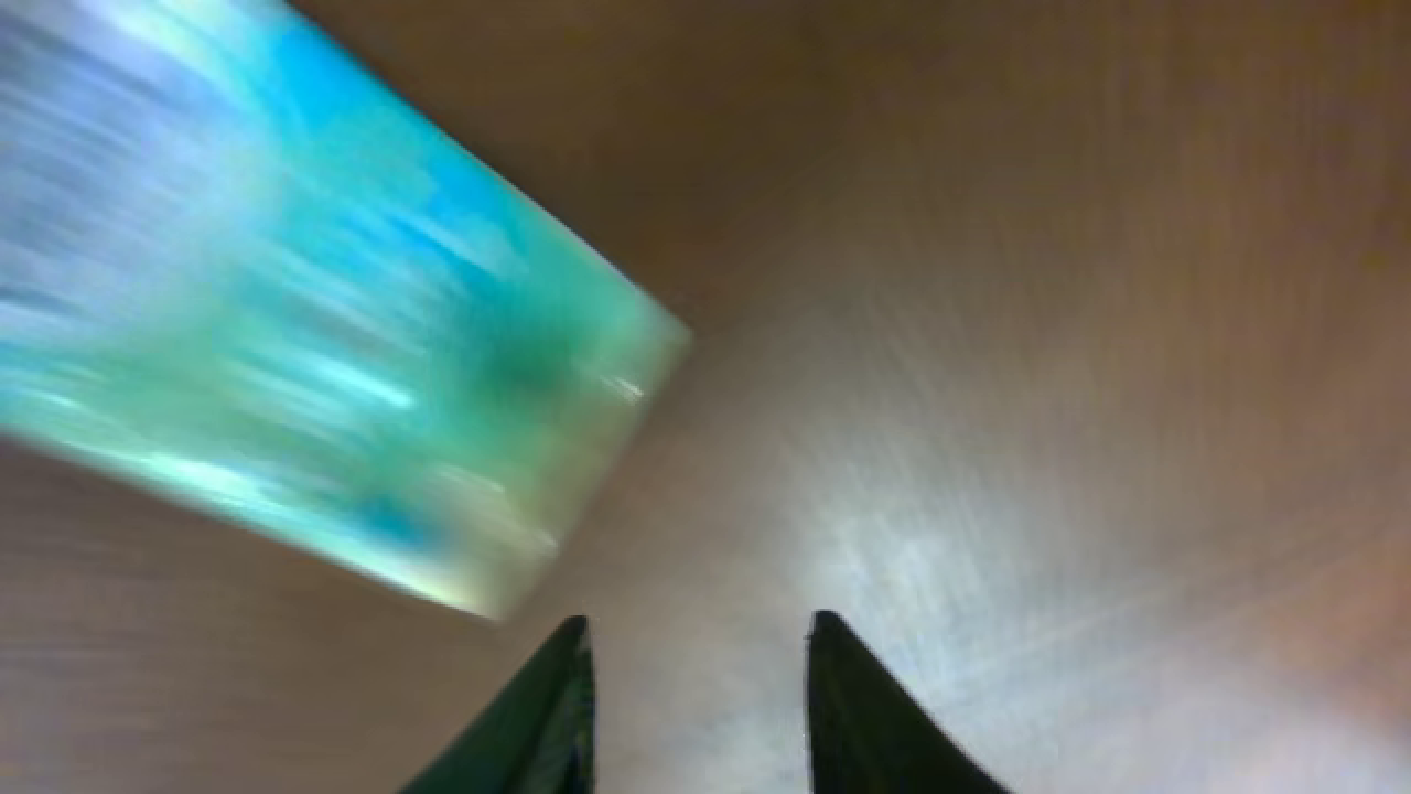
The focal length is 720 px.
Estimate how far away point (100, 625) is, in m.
0.10
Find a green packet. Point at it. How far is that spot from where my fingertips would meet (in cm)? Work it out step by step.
Where the fingertips would meet: at (700, 652), depth ≈ 9.5 cm
Green packet: at (320, 340), depth ≈ 10.3 cm
Ahead = object depth − fingertip depth = 10.3 − 9.5 = 0.8 cm
Right of the fingertips ≈ -5.5 cm
Down from the fingertips ≈ -4.2 cm
Total distance = √(ahead² + right² + down²) = √(0.8² + (-5.5)² + (-4.2)²) = 7.0 cm
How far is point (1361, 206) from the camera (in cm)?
22.1
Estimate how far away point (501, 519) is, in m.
0.12
